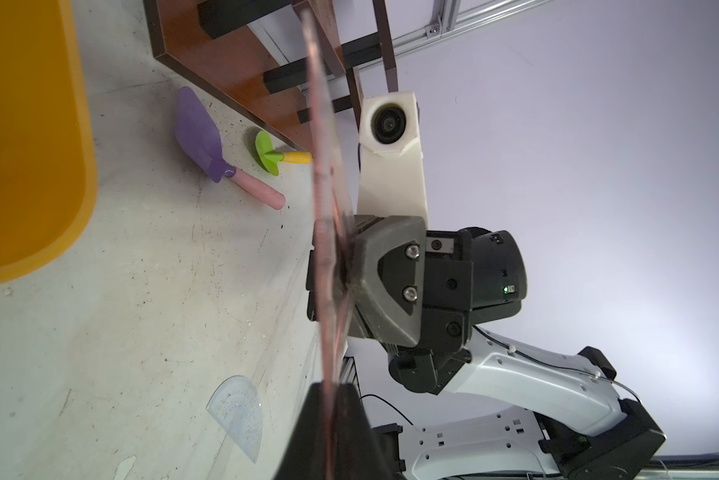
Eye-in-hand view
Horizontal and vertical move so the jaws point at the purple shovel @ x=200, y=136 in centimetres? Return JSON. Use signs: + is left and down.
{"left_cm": 14.9, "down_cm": -4.8}

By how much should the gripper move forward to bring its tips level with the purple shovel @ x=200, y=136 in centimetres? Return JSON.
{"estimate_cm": 25.8}

